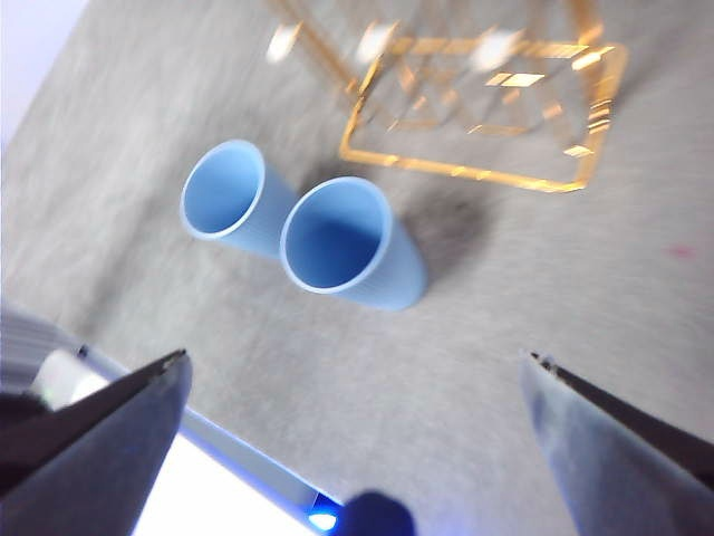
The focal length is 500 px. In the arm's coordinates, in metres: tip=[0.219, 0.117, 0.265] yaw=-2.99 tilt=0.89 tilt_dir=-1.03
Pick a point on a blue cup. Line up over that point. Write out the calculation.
Blue cup: pixel (346, 248)
Spot straight below the gripper: (517, 447)
Gap right in the image ≈ -0.113 m
Gap up in the image ≈ 0.153 m
Image right, in the arm's axes = (cos(yaw), sin(yaw)) = (cos(-2.99), sin(-2.99)) = (-0.989, -0.151)
Image up, in the arm's axes = (-sin(yaw), cos(yaw)) = (0.151, -0.989)
Move = gap right · image right + gap up · image up = -0.113 · (-0.989, -0.151) + 0.153 · (0.151, -0.989) = (0.135, -0.134) m
Goal = tip + move = (0.219, 0.117) + (0.135, -0.134) = (0.354, -0.017) m
Distance to move = √(0.135² + (-0.134)²) = 0.190 m
Already lined up (within 0.02 m)? 0.190 ≥ 0.02, so no
